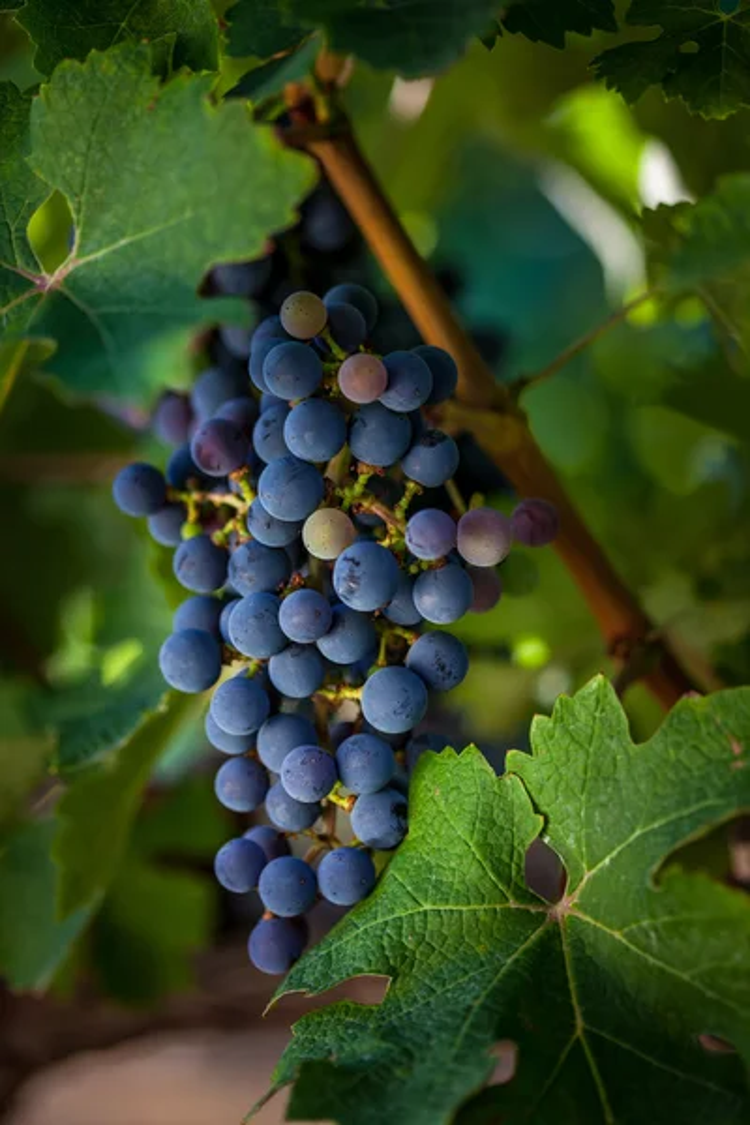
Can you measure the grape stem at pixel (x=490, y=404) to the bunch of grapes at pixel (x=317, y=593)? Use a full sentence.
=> Between the grape stem at pixel (x=490, y=404) and the bunch of grapes at pixel (x=317, y=593), the distance is 7.6 centimetres.
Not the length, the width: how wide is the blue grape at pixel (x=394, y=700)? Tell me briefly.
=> The blue grape at pixel (x=394, y=700) is roughly 1.3 centimetres across.
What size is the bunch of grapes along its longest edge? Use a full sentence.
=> From one end to the other, the bunch of grapes is roughly 13.7 centimetres.
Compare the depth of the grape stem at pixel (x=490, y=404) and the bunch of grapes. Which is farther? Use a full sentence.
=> Comparing the grape stem at pixel (x=490, y=404) with the bunch of grapes, the object at greater depth is the grape stem.
